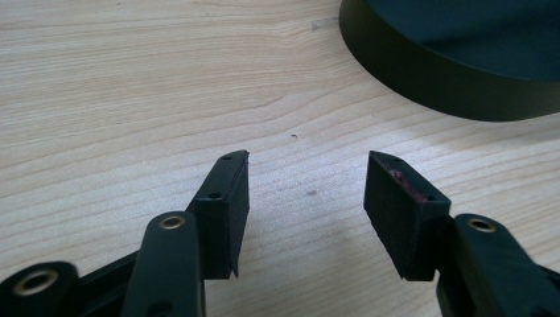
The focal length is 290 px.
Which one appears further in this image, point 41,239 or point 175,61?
point 175,61

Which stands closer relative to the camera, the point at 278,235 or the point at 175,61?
the point at 278,235

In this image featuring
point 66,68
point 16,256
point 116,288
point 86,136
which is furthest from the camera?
point 66,68

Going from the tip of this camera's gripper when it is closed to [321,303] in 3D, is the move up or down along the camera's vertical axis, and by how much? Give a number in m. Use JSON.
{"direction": "down", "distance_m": 0.045}

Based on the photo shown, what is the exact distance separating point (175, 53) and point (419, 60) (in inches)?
5.17

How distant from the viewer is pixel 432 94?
0.480 feet

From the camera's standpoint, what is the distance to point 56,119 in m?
0.138

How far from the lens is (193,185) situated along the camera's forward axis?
0.124m

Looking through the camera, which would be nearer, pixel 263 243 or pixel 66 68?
pixel 263 243

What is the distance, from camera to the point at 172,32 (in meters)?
0.174

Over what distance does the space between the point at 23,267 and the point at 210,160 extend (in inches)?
3.09

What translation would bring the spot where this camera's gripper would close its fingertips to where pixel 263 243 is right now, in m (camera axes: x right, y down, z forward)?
(-0.016, 0.026, 0.000)

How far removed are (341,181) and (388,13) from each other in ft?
0.429

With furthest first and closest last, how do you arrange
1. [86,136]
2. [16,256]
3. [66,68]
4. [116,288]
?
1. [66,68]
2. [86,136]
3. [16,256]
4. [116,288]

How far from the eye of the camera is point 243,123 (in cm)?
14.3

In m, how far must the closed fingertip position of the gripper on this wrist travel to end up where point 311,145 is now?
0.028

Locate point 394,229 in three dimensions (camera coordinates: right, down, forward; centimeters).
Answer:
(3.2, 2.0, 8.1)

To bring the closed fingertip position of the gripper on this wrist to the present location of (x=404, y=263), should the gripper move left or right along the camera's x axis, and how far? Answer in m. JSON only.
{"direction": "right", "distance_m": 0.023}

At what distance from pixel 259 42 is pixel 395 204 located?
13.3cm

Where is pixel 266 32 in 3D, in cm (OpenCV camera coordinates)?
(-0.9, -7.9, 17.9)

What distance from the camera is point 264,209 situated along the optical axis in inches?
4.75

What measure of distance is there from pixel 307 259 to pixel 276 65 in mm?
108

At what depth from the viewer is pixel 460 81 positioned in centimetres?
13.4

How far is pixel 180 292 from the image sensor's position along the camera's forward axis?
0.159 feet

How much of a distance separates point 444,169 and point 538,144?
57 mm

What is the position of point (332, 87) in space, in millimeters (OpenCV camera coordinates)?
(29, -39, 158)

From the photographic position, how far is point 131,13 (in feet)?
0.593
